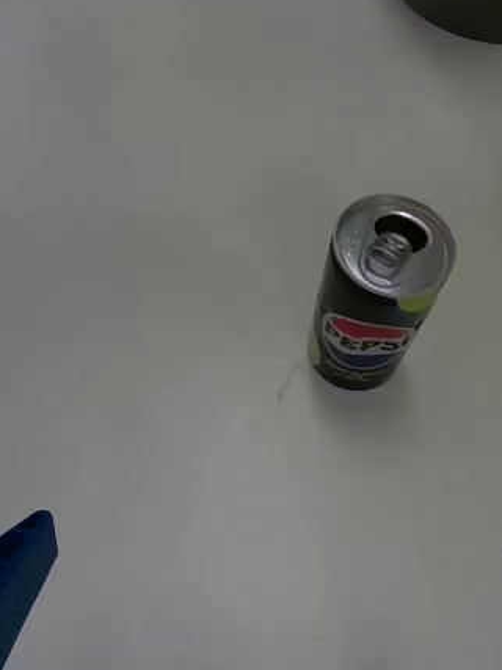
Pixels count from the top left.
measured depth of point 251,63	448 millimetres
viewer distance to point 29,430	313 millimetres
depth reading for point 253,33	463 millimetres
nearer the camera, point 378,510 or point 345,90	point 378,510
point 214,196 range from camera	387 millimetres
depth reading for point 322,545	292 millimetres
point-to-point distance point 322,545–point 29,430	156 millimetres
